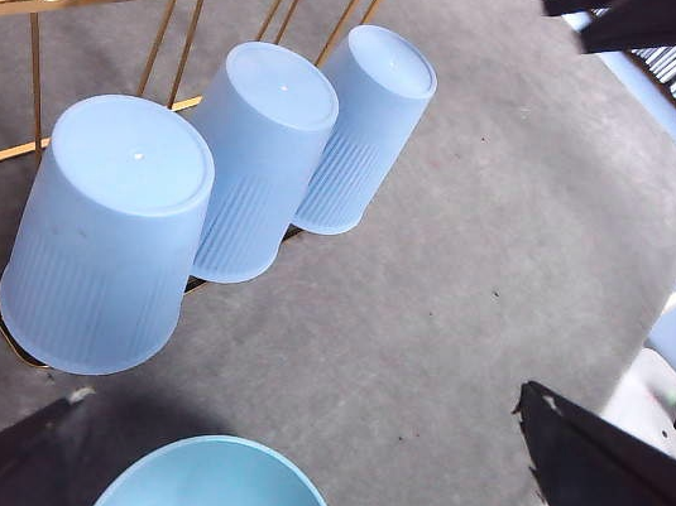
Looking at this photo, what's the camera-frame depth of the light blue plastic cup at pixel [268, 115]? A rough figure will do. Roughly 25 centimetres.
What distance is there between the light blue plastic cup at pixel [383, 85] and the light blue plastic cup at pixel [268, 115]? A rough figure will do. They're about 8 centimetres apart.
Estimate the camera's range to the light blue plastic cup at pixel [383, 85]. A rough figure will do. Approximately 30 centimetres.
